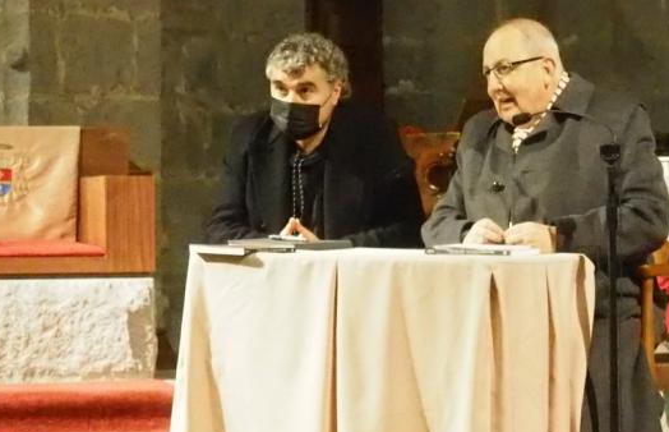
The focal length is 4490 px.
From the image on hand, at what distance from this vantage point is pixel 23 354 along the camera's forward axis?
1582cm

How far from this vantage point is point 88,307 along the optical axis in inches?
627

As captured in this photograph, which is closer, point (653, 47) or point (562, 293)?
point (562, 293)

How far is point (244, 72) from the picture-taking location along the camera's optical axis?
798 inches

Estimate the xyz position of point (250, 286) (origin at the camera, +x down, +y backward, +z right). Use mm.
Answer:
(159, -10055, -187)

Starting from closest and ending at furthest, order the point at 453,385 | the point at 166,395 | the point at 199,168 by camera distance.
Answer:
the point at 453,385
the point at 166,395
the point at 199,168

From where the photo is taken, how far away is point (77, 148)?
1636 centimetres

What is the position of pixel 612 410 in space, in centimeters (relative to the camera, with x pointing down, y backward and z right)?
(44, -1018, 63)

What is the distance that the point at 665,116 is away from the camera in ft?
72.6

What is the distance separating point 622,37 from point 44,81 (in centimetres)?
510

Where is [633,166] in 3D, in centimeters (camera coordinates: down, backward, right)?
(-12, -1062, 71)

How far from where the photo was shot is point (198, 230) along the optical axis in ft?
65.3

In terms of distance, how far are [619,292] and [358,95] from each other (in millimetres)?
10760

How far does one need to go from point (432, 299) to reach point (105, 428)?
224 inches

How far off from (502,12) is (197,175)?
97.3 inches

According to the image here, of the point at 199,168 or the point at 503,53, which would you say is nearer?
the point at 503,53

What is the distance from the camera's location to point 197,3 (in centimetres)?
1996

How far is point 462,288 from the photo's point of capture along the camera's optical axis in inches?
382

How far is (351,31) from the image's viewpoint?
21.6 metres

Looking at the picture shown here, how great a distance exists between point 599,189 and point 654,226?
0.27 meters

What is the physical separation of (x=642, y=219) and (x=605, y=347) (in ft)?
1.04

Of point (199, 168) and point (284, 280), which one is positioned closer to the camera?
point (284, 280)

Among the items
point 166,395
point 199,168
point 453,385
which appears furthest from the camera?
point 199,168
